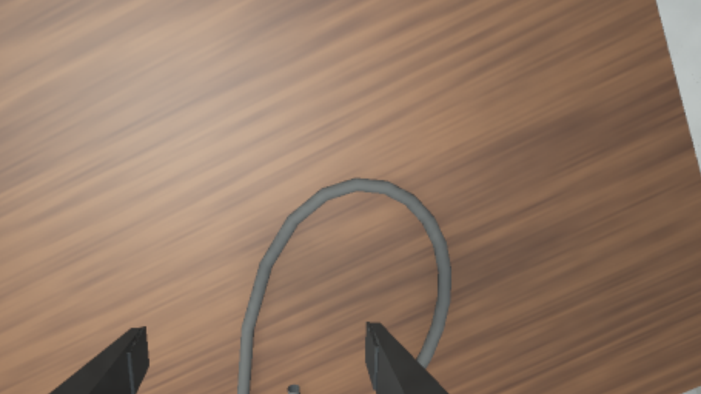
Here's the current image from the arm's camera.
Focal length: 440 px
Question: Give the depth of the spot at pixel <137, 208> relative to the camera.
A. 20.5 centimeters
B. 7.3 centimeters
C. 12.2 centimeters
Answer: A

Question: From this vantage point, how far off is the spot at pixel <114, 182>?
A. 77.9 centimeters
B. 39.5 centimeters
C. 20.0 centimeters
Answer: C

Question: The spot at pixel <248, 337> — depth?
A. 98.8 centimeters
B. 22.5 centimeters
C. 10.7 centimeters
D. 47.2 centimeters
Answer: B

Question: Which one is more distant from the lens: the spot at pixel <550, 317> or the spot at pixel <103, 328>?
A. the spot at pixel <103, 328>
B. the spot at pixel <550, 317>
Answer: B

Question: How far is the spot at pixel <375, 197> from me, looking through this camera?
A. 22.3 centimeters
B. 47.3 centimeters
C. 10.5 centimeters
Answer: A

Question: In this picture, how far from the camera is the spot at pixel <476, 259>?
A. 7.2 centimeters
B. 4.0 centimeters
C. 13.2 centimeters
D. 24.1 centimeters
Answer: D

